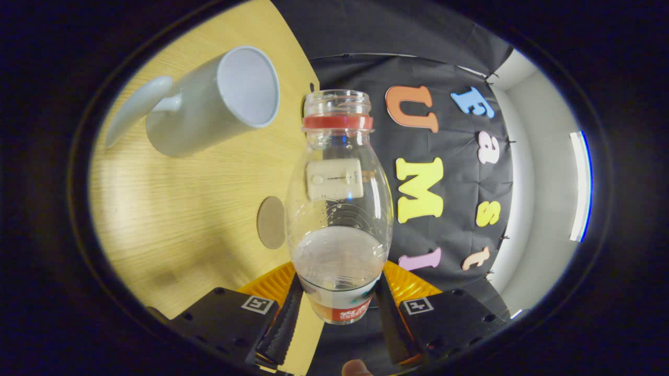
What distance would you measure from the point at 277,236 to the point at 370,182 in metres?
0.292

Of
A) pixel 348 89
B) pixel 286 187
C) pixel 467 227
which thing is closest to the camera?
pixel 286 187

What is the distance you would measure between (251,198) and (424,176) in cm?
82.6

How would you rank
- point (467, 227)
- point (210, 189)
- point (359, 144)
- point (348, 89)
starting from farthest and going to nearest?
point (467, 227) → point (348, 89) → point (210, 189) → point (359, 144)

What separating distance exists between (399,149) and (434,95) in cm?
53.0

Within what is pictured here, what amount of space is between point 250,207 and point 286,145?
0.218 meters

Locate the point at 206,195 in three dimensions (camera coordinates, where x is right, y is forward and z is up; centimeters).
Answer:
(-16.2, 16.4, -0.1)

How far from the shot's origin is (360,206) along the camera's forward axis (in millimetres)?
79

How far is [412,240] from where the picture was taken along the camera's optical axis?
852mm

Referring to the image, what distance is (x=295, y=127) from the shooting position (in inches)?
17.85

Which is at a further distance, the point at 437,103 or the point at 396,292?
the point at 437,103

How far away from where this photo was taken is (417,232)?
849 mm

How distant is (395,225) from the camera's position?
2.750 feet

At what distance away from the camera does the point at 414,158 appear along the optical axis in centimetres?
80.8

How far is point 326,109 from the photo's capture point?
0.073 metres

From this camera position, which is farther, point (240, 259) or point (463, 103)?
point (463, 103)

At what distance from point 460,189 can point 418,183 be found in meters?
0.310

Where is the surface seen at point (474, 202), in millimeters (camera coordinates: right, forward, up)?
(874, 858, -57)

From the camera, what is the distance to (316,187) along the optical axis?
7.8 centimetres

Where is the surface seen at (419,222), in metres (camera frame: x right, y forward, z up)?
(0.429, 0.844, -0.173)

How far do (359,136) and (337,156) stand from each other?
1.7cm

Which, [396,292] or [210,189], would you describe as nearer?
[396,292]

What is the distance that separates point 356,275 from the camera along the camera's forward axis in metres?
0.085
